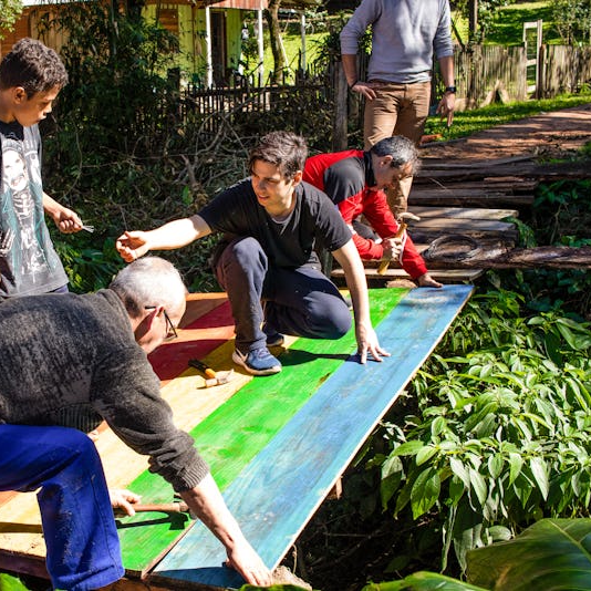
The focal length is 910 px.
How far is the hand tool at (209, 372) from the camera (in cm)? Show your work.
Edges: (188, 363), (231, 377)
Real size parallel to the image plane ≈ 20.7 cm
Size in pixels = √((231 − 188)² + (377 − 363)²) = 45 px
Distance = focal length × real size ÷ size in pixels = 910 × 20.7 ÷ 45 = 418.6 cm
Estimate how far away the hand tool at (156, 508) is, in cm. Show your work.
Edges: (113, 508), (188, 507)
Real size parallel to the image plane ≈ 24.6 cm
Size in pixels = √((188 − 113)² + (508 − 507)²) = 75 px
Distance = focal length × real size ÷ size in pixels = 910 × 24.6 ÷ 75 = 298.5 cm
